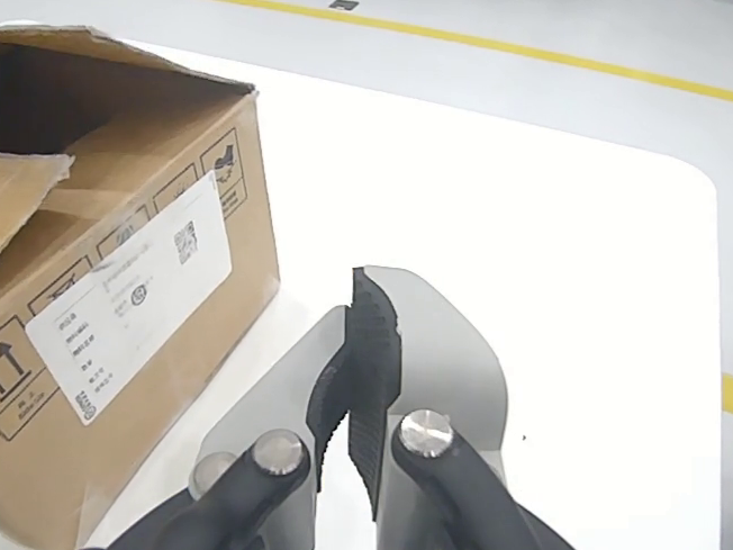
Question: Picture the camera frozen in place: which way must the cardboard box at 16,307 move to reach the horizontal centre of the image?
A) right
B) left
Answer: A

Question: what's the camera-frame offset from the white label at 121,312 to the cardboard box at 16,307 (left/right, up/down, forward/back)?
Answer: 0.7 inches left, then 0.1 inches up, then 2.1 inches back

